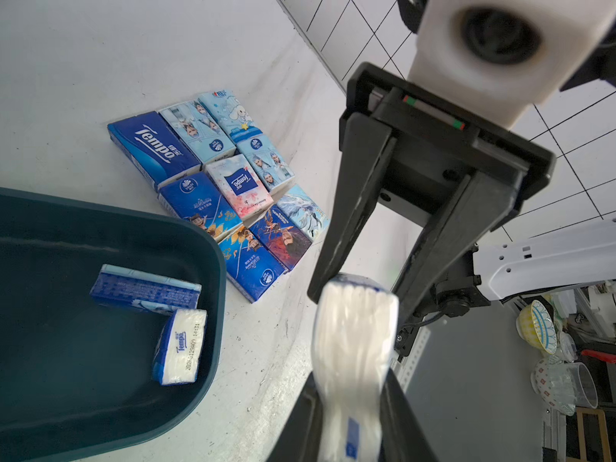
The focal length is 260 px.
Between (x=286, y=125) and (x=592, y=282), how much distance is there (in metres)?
0.465

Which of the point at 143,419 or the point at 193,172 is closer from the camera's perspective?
the point at 143,419

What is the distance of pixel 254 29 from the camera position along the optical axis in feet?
1.631

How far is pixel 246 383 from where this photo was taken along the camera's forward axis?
0.300m

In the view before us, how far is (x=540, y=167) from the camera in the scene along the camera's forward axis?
9.3cm

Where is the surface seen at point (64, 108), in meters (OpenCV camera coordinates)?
(-0.248, -0.119, 0.309)

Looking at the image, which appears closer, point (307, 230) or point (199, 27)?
point (307, 230)

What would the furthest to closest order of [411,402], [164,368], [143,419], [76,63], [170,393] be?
[411,402]
[76,63]
[170,393]
[143,419]
[164,368]

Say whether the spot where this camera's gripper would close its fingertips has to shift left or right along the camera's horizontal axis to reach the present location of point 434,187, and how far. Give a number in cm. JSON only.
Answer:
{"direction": "right", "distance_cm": 4.4}

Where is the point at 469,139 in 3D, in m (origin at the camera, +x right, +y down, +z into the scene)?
(0.066, -0.035, 0.097)

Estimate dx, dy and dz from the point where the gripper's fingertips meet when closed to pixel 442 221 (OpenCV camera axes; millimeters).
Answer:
(39, -54, 2)

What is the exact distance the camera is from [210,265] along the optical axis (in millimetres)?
281

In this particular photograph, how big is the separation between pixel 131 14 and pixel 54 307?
355 mm

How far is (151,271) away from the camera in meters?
0.289

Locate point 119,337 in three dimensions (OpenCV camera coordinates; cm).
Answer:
(-16.8, 9.1, 26.3)

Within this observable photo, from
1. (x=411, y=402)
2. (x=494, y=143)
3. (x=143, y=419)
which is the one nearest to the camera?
(x=494, y=143)

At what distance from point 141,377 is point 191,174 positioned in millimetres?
200

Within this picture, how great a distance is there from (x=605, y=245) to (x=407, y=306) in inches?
11.81

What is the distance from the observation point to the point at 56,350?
0.800ft

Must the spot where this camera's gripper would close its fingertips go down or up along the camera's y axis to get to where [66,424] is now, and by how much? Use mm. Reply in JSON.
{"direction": "down", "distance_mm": 90}

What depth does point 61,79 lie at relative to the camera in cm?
31.7

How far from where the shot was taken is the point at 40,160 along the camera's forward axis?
285 millimetres

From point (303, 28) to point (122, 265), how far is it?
2.064 ft

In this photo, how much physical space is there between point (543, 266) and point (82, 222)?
1.555 feet

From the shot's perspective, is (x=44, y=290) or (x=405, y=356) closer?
(x=44, y=290)

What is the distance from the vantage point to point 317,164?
0.464 meters

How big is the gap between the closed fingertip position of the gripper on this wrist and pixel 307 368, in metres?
0.269
